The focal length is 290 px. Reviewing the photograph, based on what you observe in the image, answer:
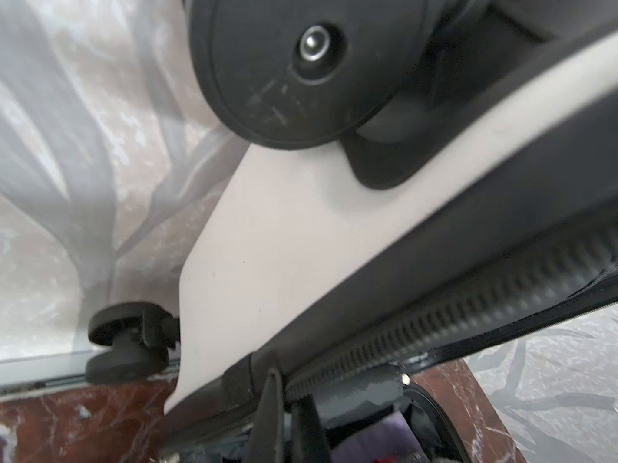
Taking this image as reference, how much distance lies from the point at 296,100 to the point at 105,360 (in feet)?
0.736

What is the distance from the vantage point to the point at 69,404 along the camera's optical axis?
0.873ft

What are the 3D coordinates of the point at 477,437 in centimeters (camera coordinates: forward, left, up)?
(59.0, -31.9, -36.6)

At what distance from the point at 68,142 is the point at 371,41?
0.571ft

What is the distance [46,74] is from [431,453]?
0.507 meters

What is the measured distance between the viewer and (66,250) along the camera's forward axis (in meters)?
0.207

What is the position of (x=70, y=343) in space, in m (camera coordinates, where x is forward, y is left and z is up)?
(0.292, 0.252, -0.110)

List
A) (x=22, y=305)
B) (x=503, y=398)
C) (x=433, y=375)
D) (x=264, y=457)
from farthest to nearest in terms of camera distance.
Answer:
(x=503, y=398), (x=433, y=375), (x=22, y=305), (x=264, y=457)

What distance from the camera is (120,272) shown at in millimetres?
249

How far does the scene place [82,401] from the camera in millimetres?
273

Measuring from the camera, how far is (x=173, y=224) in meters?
0.232

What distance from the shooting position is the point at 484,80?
6.7 cm

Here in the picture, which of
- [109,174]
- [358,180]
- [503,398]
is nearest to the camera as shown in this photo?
[358,180]

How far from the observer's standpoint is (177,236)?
245mm

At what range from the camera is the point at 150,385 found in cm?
31.4

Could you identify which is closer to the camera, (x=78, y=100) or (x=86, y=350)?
(x=78, y=100)

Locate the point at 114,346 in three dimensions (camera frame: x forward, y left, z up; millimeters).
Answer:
(214, 148, -82)

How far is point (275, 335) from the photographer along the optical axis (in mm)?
107

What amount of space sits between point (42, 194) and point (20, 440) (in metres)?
0.214

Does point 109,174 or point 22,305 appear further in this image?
point 22,305

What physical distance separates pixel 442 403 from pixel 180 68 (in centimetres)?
66.8

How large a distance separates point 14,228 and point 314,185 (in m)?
0.208

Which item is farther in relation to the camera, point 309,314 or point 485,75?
point 309,314
